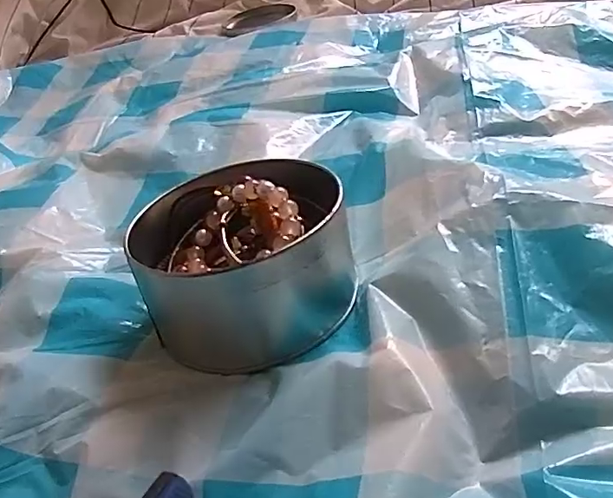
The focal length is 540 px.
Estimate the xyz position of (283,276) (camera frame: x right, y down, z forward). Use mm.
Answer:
(-8, 10, 199)

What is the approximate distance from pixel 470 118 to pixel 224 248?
0.680 feet

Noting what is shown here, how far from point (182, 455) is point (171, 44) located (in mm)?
593

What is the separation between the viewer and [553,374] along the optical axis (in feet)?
0.55

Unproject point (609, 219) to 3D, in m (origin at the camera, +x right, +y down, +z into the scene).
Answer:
(0.131, -0.017, 0.207)

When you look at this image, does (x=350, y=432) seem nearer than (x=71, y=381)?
Yes

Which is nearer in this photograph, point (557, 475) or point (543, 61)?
point (557, 475)

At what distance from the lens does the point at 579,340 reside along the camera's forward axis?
174 millimetres

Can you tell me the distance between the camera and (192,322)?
0.21m

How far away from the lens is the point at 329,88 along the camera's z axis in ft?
1.39

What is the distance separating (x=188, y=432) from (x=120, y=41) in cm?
72.0

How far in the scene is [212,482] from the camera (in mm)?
170

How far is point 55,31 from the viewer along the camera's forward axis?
2.376 feet

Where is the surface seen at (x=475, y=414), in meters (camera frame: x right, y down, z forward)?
(0.057, 0.056, 0.168)

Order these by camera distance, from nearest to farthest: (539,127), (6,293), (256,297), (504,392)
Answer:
(504,392)
(256,297)
(6,293)
(539,127)

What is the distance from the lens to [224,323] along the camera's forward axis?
0.665 feet

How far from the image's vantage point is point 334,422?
0.18m

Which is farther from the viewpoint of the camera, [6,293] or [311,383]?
[6,293]

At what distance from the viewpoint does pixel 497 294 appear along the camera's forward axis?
0.20 m

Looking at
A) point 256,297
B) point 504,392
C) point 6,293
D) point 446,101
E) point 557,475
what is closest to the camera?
point 557,475

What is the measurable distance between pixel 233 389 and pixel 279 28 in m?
0.52

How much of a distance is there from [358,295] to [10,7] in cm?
77.9

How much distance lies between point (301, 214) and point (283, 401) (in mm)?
92
